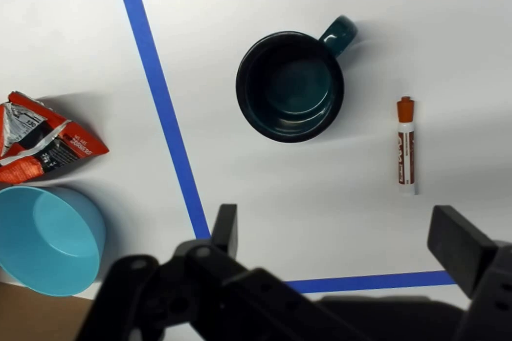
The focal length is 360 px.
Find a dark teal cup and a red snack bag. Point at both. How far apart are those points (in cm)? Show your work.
Dark teal cup: at (290, 88), depth: about 42.2 cm
Red snack bag: at (27, 142), depth: about 44.0 cm
Difference across the image: about 32.7 cm
Depth difference = 44.0 - 42.2 = 1.8 cm
Straight-line distance = sqrt(difference across the image^2 + depth difference^2) = sqrt(32.7^2 + 1.8^2) = 32.7 cm
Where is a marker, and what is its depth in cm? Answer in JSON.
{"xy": [406, 152], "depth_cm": 42.3}
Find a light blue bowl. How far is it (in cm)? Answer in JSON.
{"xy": [46, 239], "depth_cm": 57.7}
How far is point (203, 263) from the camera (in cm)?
11.0
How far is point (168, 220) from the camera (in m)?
0.534
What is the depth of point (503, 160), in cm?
42.4
